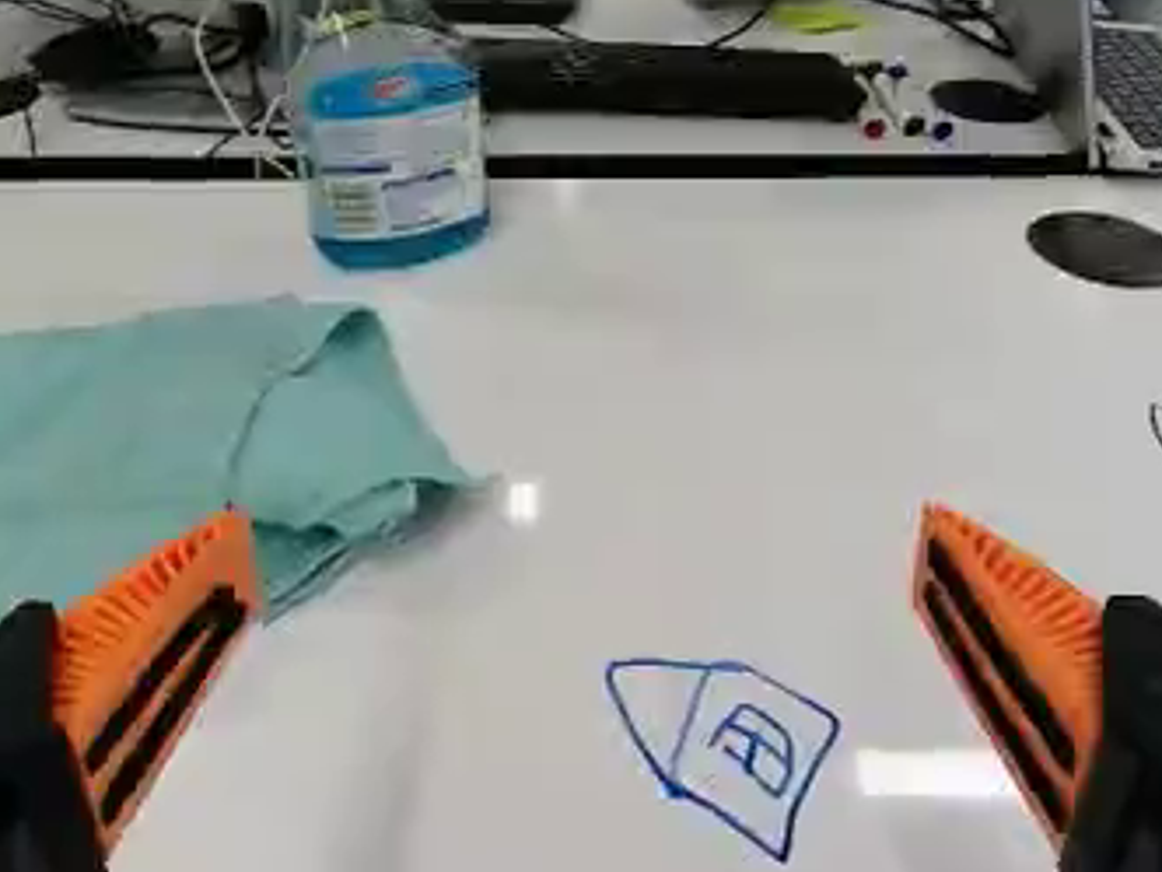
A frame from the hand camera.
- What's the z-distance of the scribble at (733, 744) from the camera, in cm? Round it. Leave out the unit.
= 28
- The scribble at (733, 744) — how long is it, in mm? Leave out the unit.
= 73
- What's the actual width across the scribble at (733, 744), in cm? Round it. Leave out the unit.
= 5
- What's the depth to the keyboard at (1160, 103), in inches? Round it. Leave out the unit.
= 25
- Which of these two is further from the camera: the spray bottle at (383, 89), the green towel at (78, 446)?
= spray bottle
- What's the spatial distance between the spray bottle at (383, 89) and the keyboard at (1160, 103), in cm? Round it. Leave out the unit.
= 59
